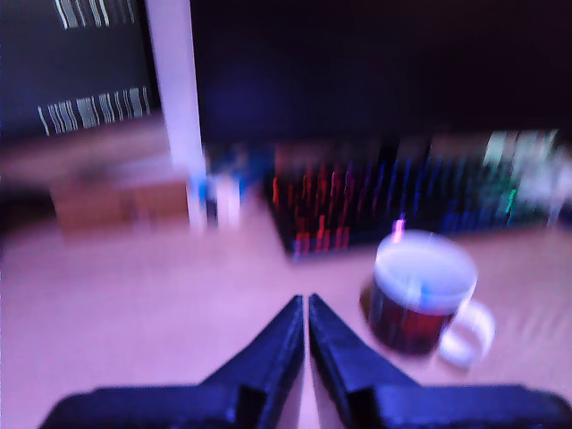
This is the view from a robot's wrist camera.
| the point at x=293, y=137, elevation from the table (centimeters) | 14 |
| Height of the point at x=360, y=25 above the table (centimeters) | 25 |
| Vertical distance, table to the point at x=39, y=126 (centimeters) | 16 |
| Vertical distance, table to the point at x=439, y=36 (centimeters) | 24 |
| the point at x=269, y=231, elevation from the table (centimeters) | 0 |
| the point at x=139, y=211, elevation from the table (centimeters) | 4 |
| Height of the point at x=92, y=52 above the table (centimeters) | 22 |
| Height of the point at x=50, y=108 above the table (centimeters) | 17 |
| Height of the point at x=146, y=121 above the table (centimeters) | 14 |
